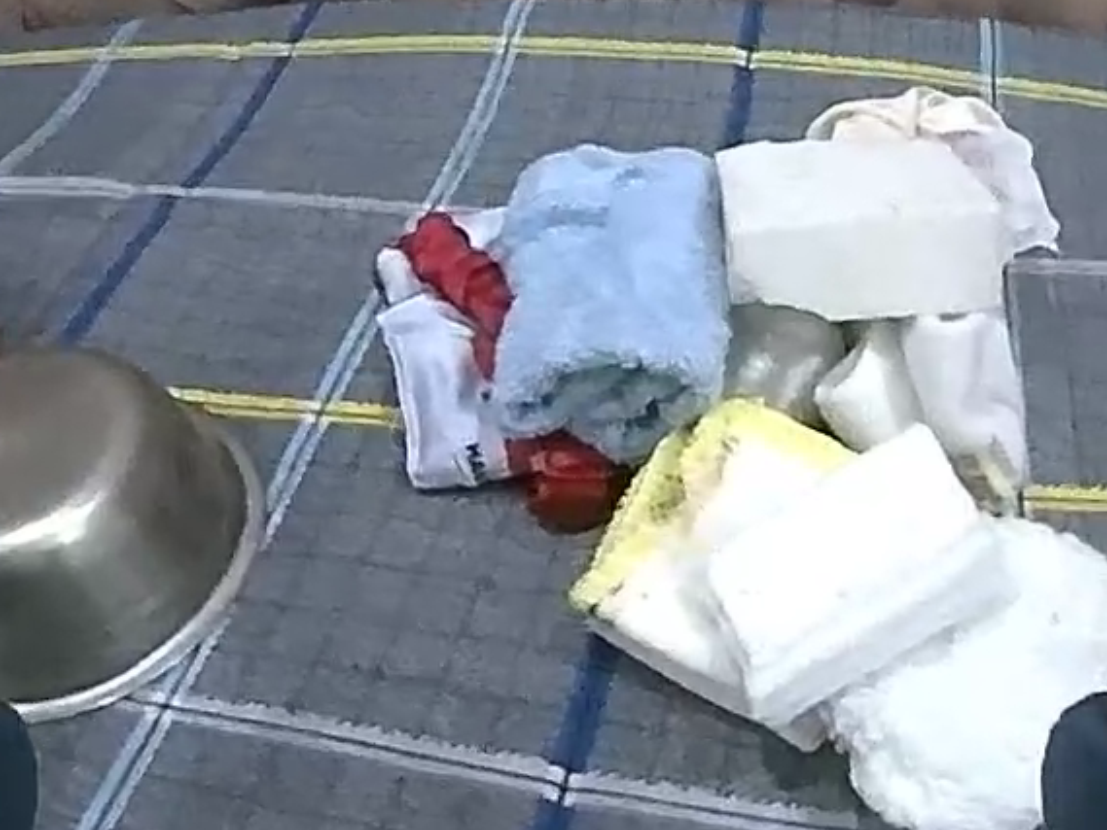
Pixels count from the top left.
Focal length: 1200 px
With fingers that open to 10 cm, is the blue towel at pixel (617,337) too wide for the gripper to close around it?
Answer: No.
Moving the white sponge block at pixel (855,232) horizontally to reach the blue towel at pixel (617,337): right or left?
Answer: Left.
